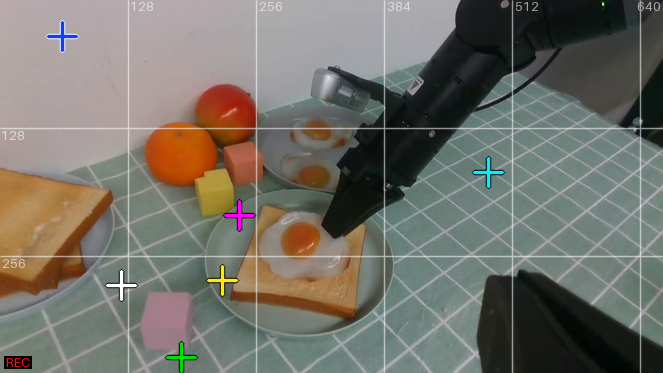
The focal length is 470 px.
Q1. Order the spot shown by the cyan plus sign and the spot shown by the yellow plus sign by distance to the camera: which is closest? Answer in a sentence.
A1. Comparing the spot shown by the cyan plus sign and the spot shown by the yellow plus sign, the smaller distance from the camera belongs to the spot shown by the yellow plus sign.

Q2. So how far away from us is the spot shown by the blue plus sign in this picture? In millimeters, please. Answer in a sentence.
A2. From where the picture was taken, the spot shown by the blue plus sign is about 445 mm away.

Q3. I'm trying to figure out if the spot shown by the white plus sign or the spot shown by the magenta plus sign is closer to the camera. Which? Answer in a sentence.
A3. Checking the spot shown by the white plus sign against the spot shown by the magenta plus sign, the one with less depth is the spot shown by the white plus sign.

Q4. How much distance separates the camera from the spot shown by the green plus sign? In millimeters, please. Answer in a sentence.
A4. In this image, the depth of the spot shown by the green plus sign is roughly 387 mm.

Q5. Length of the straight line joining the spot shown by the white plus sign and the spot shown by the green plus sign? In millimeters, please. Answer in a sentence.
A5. As the crow flies, the spot shown by the white plus sign to the spot shown by the green plus sign is 96 mm.

